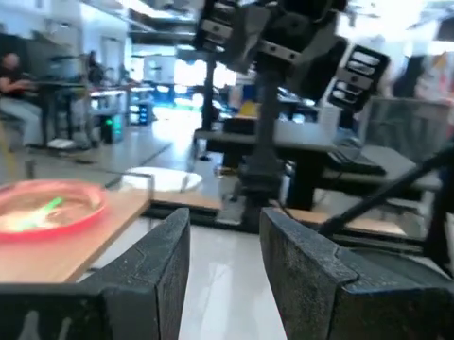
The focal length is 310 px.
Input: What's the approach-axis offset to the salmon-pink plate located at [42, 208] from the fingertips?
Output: 25 centimetres
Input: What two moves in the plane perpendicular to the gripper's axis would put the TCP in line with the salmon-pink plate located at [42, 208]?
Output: Left: 21 centimetres, then down: 12 centimetres
